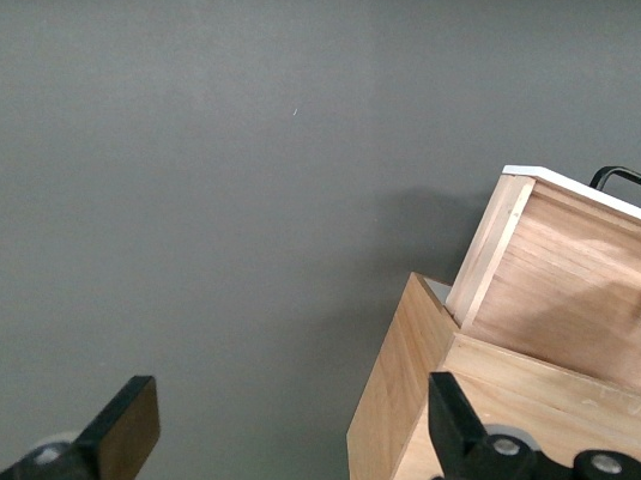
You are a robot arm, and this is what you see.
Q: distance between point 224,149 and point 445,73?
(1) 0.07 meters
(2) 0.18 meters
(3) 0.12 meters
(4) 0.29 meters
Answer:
(4) 0.29 meters
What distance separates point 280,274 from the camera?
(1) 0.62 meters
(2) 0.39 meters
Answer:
(1) 0.62 meters
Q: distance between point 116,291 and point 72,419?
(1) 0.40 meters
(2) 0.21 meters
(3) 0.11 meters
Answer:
(2) 0.21 meters
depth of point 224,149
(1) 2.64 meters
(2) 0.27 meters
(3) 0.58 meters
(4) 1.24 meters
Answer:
(3) 0.58 meters
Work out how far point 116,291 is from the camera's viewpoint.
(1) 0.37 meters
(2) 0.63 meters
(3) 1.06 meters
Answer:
(2) 0.63 meters
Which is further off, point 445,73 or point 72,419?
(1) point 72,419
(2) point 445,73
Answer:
(1) point 72,419
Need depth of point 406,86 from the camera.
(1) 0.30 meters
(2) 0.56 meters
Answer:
(2) 0.56 meters
